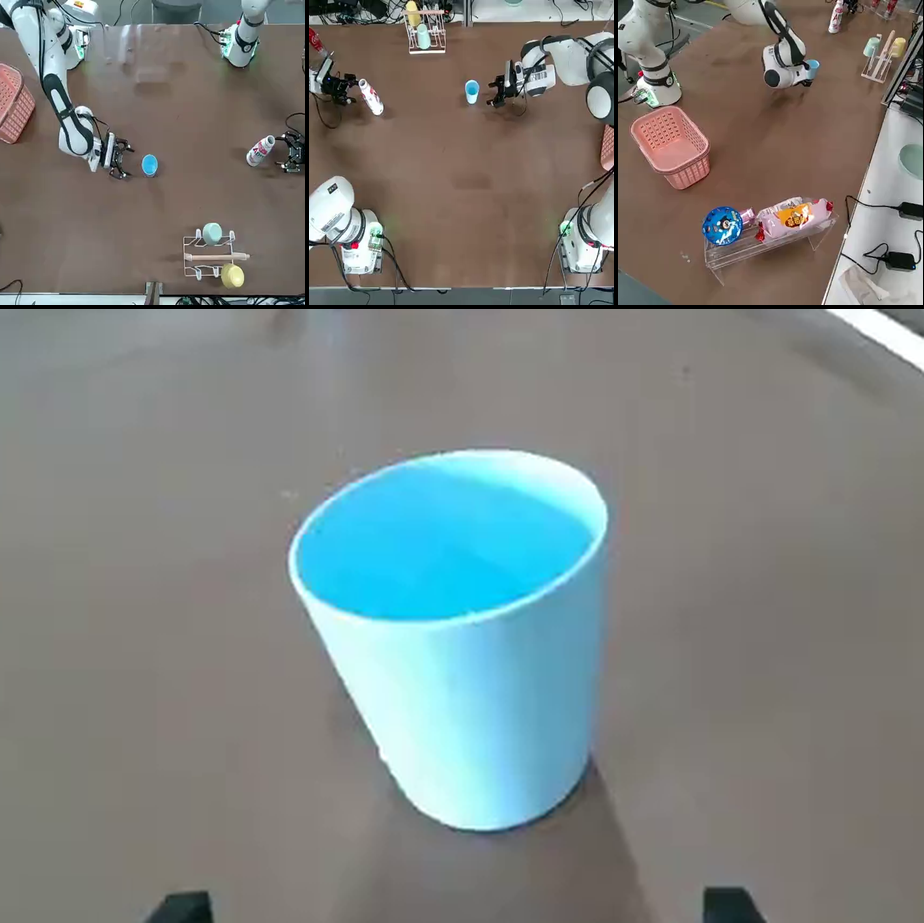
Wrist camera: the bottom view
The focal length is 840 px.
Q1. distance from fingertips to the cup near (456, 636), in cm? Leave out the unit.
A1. 5.3

